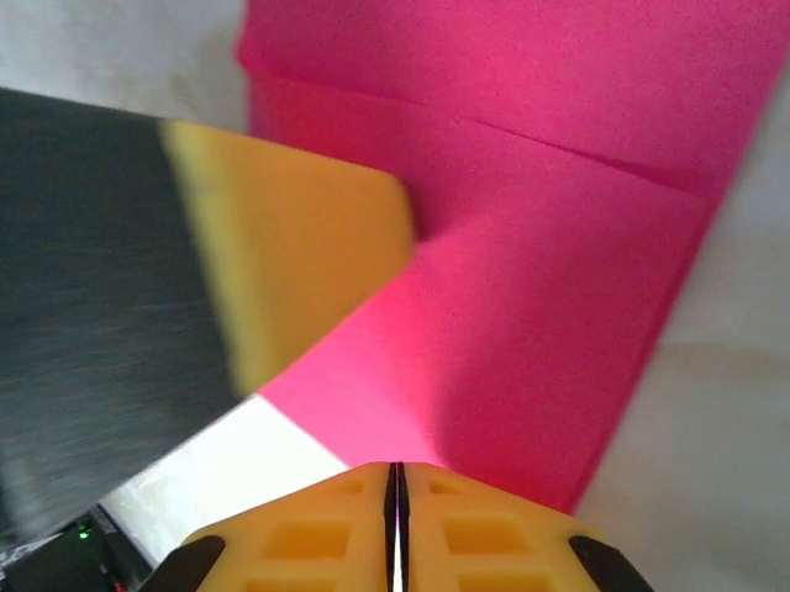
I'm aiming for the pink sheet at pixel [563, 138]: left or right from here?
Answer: Right
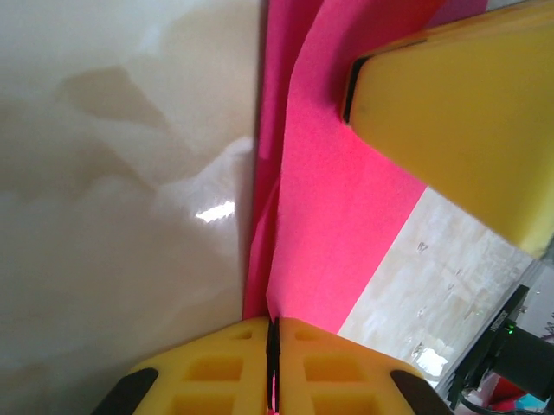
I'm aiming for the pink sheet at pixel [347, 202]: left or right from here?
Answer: Right
